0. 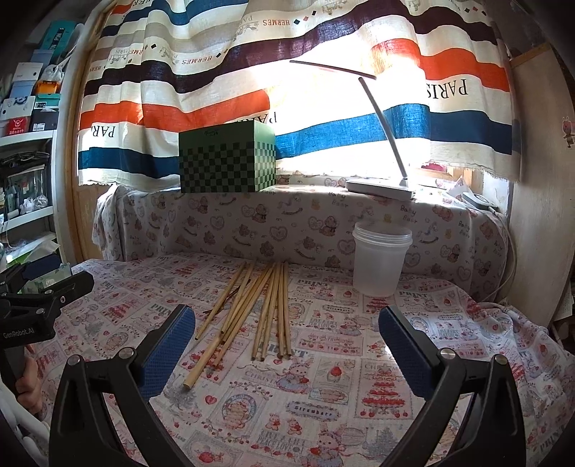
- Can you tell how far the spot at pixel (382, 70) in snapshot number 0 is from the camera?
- 30cm
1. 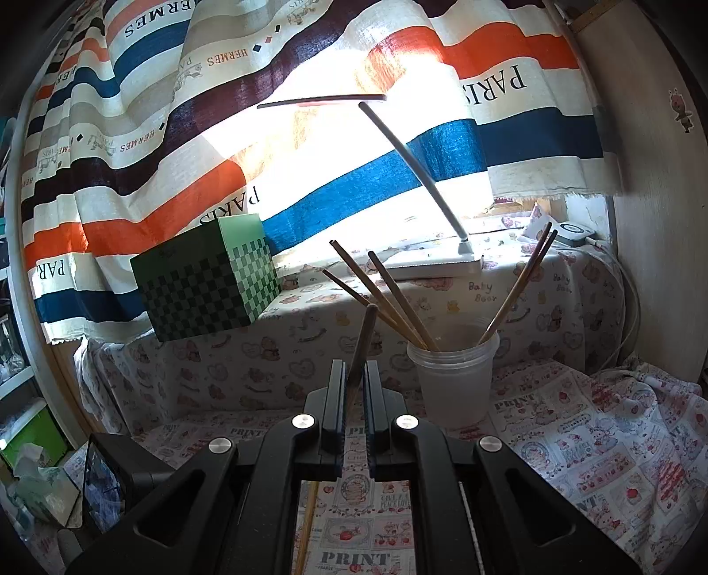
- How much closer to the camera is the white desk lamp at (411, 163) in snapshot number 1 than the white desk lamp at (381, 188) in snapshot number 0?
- 6cm
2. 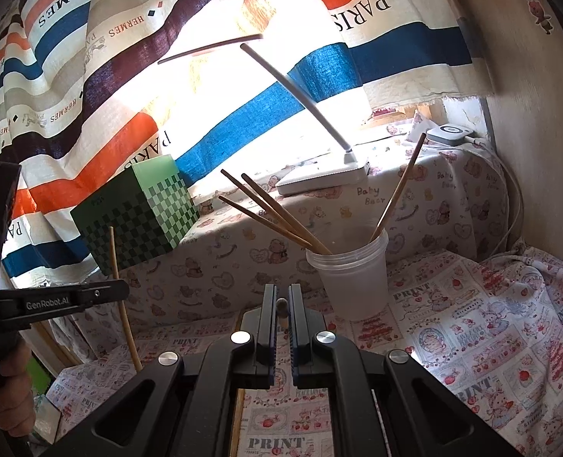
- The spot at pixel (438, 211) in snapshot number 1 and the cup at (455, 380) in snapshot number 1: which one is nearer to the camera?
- the cup at (455, 380) in snapshot number 1
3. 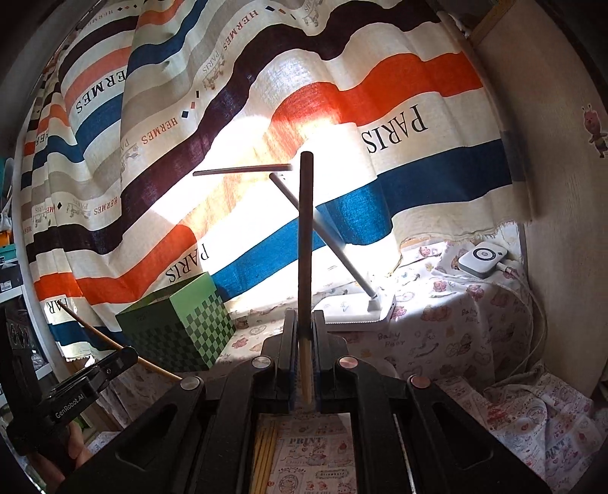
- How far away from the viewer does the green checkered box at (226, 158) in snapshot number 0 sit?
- 37cm
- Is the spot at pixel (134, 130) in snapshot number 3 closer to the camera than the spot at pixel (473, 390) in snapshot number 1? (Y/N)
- N
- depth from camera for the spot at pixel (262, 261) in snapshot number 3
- 41cm
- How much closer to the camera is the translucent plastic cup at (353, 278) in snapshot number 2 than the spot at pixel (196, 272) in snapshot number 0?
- 16cm
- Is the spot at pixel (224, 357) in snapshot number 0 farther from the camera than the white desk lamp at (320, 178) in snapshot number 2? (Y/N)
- N
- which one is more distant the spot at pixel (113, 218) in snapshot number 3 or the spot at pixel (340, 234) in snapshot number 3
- the spot at pixel (113, 218) in snapshot number 3
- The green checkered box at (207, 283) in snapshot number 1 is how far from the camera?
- 29cm
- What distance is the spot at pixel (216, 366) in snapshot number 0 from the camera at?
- 19cm
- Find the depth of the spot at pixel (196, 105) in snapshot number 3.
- 35cm
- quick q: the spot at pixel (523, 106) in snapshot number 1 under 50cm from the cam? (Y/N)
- Y
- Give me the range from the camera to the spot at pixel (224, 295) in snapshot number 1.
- 30cm
